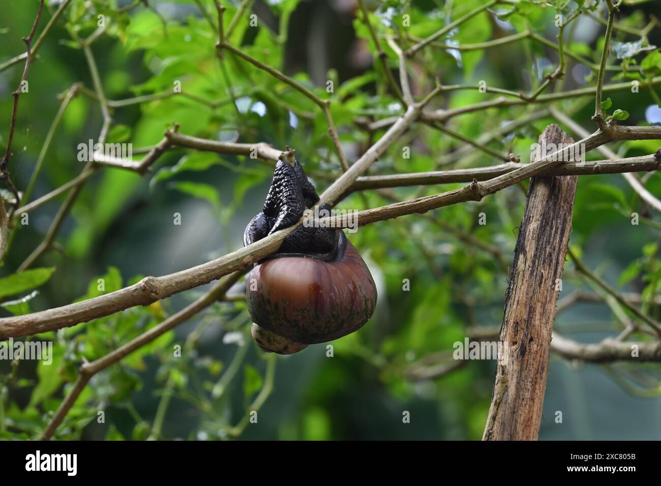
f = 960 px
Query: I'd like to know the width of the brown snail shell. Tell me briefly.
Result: In reality, the brown snail shell is 4.5 cm wide.
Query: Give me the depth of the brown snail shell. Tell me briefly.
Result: The depth of the brown snail shell is 33.7 cm.
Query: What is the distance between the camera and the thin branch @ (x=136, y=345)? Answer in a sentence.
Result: The picture puts the thin branch @ (x=136, y=345) at a depth of 41.5 cm.
